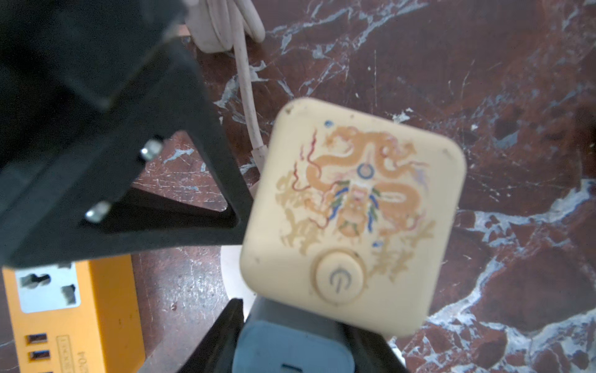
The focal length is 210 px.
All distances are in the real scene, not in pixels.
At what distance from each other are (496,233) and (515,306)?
5.2 centimetres

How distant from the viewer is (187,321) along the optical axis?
15.1 cm

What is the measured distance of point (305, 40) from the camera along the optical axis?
14.3 centimetres

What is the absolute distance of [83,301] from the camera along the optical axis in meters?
0.12

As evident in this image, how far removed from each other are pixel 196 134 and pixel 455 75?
173mm

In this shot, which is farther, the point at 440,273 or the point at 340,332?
the point at 440,273

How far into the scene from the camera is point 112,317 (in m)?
0.13

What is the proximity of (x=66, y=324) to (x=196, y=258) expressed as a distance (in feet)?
0.24

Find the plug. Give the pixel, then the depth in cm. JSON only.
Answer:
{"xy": [290, 349], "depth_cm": 6.8}

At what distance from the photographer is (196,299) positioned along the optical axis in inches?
5.94

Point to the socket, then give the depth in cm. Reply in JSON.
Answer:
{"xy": [69, 316], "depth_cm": 12.0}

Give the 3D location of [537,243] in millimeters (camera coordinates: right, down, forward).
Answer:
(177, 37, 150)

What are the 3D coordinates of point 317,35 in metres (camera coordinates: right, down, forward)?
(0.018, -0.096, 0.143)

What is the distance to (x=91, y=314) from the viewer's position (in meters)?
0.12

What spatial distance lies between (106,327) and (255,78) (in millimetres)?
172

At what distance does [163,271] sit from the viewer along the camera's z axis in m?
0.15

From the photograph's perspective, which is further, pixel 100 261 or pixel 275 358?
pixel 100 261

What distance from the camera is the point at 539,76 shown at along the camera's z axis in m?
0.14

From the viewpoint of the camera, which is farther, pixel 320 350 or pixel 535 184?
pixel 535 184
